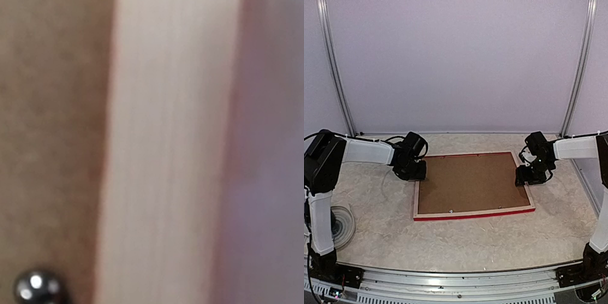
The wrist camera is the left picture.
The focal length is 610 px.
Operator: So how far away from us is pixel (287, 226) in this picture? Reply in plain English.
Robot: Pixel (287, 226) lies at roughly 0.097 m from the camera.
Operator: So how far away from us is pixel (297, 274) in this picture? Reply in plain English.
Robot: Pixel (297, 274) lies at roughly 0.098 m from the camera.
Operator: So how far away from us is pixel (129, 12) in this picture? Reply in plain English.
Robot: Pixel (129, 12) lies at roughly 0.073 m from the camera.
Operator: So how far away from us is pixel (57, 60) in this picture? Reply in plain English.
Robot: Pixel (57, 60) lies at roughly 0.083 m from the camera.
Operator: So how far away from us is pixel (198, 200) in this picture? Reply in plain English.
Robot: Pixel (198, 200) lies at roughly 0.076 m from the camera.
Operator: So how far away from us is pixel (253, 160) in this picture? Reply in plain English.
Robot: Pixel (253, 160) lies at roughly 0.095 m from the camera.
Operator: Distance, pixel (215, 190) to pixel (253, 160)? Reply in plain English.
Robot: The Euclidean distance from pixel (215, 190) to pixel (253, 160) measures 0.021 m.
Operator: What is the distance between the camera and pixel (215, 190)? Reply in plain English.
Robot: Relative to the camera, pixel (215, 190) sits at a depth of 0.076 m.
